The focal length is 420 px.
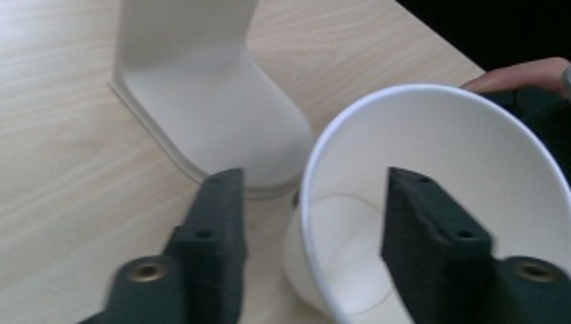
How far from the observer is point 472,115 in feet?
0.474

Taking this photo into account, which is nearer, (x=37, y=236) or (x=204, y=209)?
(x=204, y=209)

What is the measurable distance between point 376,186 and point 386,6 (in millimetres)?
418

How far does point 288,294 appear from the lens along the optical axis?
214 mm

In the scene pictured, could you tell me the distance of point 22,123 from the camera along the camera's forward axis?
217 mm

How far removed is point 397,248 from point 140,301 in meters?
0.058

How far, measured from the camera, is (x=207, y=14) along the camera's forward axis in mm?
259

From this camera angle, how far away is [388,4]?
538mm

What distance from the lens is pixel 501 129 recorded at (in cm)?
14.3

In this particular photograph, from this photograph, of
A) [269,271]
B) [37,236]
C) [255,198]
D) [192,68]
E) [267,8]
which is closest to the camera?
[37,236]

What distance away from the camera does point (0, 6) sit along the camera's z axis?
26.4 cm

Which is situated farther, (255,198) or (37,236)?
(255,198)

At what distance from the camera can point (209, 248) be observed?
72 millimetres

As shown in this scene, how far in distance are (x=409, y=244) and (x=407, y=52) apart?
0.416 metres

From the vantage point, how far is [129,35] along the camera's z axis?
9.14 inches

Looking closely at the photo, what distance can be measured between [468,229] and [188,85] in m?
0.225

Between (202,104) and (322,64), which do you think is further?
(322,64)

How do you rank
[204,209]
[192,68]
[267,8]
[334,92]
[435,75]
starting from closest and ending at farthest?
[204,209], [192,68], [334,92], [267,8], [435,75]

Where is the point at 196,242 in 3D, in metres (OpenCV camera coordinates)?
(-0.016, 0.014, 0.072)

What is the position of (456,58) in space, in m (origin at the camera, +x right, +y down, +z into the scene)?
(0.205, -0.124, 0.508)

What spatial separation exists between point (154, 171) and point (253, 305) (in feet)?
0.301

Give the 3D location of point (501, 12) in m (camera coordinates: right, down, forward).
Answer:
(0.311, -0.216, 0.614)

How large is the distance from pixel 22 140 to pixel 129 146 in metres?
0.053
